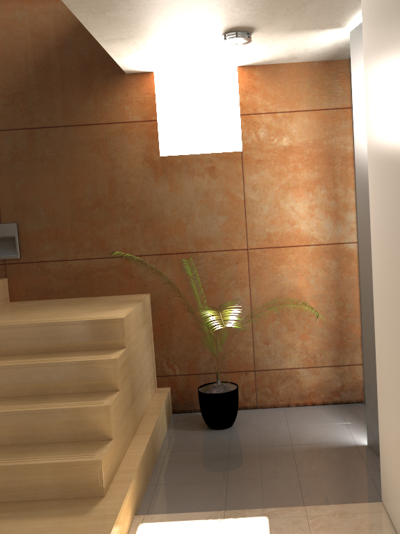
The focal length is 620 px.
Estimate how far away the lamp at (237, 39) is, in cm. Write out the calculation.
Edge pixels: (224, 38), (251, 38)
Real size ~ 16.2 cm
Size in the image = 251 - 224 = 27 px
Distance from the camera = focal length * real size / size in the image = 620 * 16.2 / 27 = 372.0 cm
